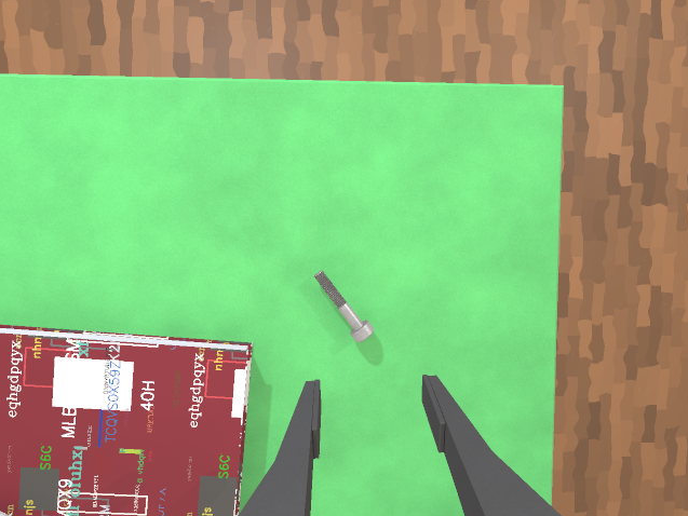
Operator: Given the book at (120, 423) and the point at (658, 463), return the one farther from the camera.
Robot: point at (658, 463)
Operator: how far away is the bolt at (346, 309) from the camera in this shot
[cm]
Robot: 21.3
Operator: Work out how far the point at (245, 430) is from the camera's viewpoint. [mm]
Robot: 223
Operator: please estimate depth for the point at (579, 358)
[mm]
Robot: 1029
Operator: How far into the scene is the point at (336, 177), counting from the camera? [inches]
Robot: 8.5
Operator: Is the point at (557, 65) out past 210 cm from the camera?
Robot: No.
